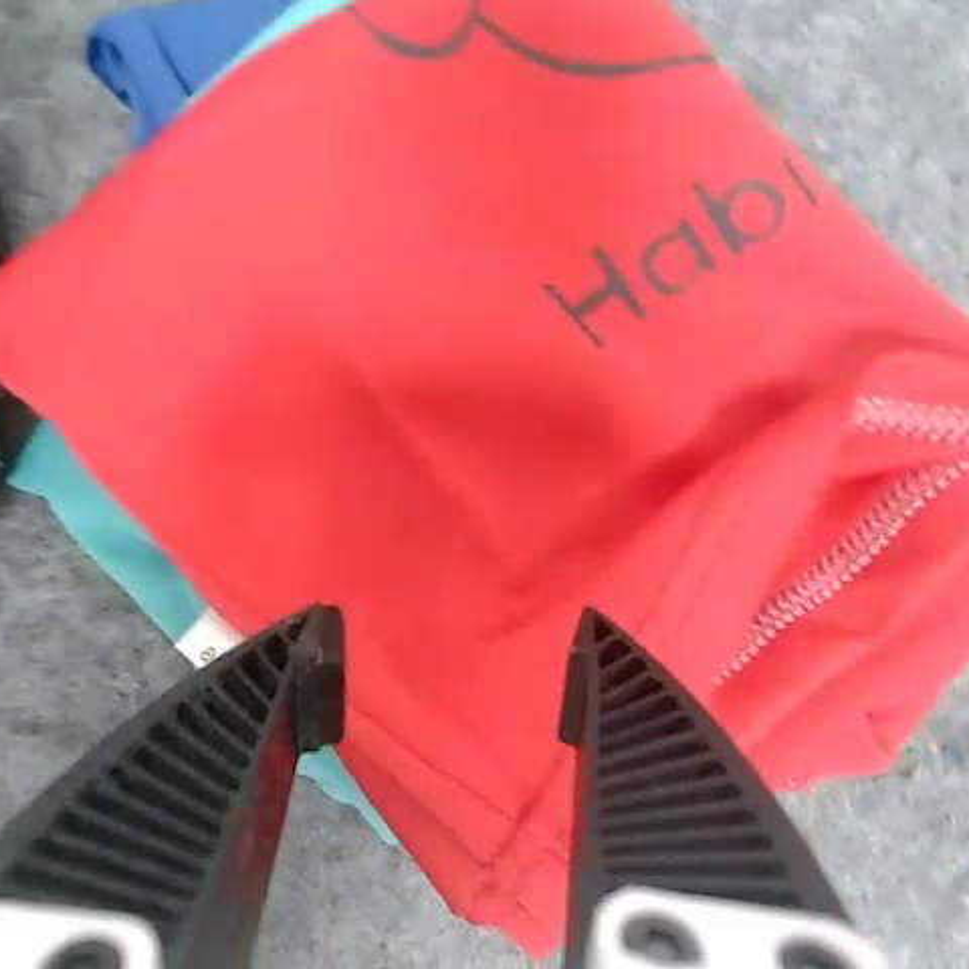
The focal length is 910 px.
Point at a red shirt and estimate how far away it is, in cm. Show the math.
Location: (447, 364)
Edge pixels: (239, 63), (851, 774)
Span in pixels = √((851 - 239)² + (774 - 63)²) = 938 px
Physical span ≈ 17.8 cm
Depth = focal length × physical span / span in pixels = 910 × 17.8 / 938 = 17.3 cm
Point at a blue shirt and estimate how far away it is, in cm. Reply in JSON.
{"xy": [164, 53], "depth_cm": 17.9}
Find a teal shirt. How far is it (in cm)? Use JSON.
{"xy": [85, 507], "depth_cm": 19.3}
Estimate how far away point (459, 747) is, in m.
0.167
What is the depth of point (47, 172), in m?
0.208
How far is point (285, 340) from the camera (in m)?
0.162
